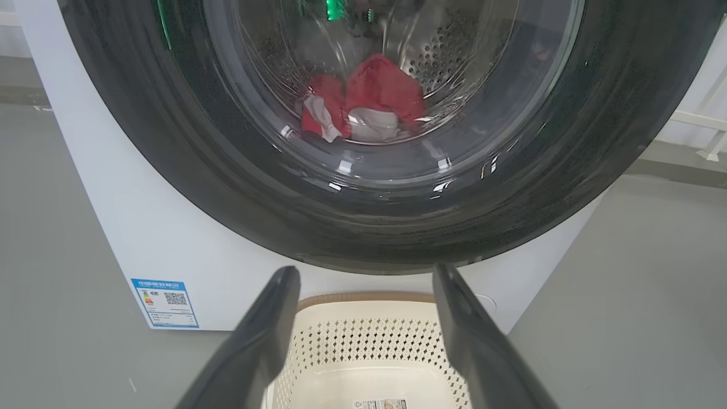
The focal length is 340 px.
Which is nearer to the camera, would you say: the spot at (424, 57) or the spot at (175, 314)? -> the spot at (424, 57)
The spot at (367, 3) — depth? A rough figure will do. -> ~15 in
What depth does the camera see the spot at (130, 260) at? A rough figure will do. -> ~17 in
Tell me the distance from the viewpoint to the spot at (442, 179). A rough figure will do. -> ~15 in
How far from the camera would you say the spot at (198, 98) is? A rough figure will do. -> ~12 in
